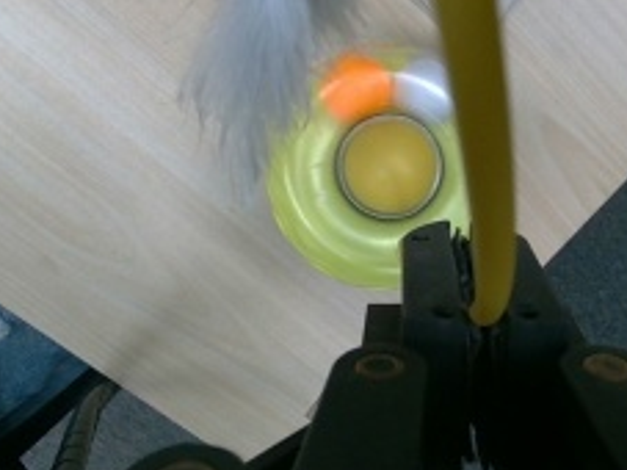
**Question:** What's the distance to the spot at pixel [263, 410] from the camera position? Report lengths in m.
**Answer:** 0.34

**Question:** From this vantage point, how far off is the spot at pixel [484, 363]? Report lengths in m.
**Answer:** 0.08

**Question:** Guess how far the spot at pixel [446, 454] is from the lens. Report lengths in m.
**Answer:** 0.08

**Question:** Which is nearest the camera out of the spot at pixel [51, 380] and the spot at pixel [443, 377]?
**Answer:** spot at pixel [443, 377]

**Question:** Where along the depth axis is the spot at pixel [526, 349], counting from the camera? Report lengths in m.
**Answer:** 0.07

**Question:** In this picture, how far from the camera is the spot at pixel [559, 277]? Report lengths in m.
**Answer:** 0.99

